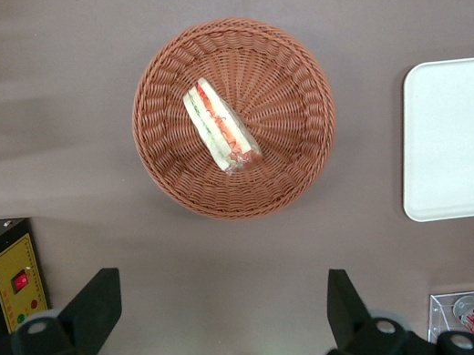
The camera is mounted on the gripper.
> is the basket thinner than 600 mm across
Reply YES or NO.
YES
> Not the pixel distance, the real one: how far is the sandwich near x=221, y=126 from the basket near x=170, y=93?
That's roughly 124 mm.
